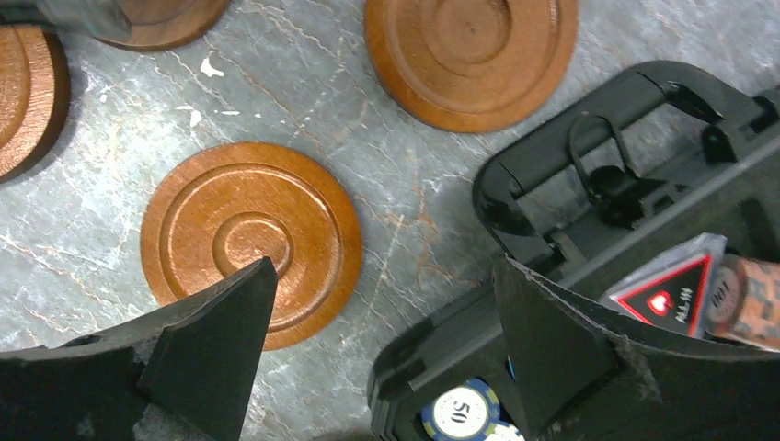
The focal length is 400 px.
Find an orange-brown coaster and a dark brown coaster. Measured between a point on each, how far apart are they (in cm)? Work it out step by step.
Orange-brown coaster: pixel (469, 55), depth: about 20.2 cm
Dark brown coaster: pixel (33, 64), depth: about 17.5 cm
Gap in the image plane: about 19.9 cm
Depth gap = 20.2 - 17.5 = 2.7 cm
Straight-line distance = sqrt(gap in the image plane^2 + depth gap^2) = sqrt(19.9^2 + 2.7^2) = 20.1 cm
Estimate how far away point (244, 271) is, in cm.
12.5
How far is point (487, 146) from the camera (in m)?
0.219
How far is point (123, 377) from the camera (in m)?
0.064
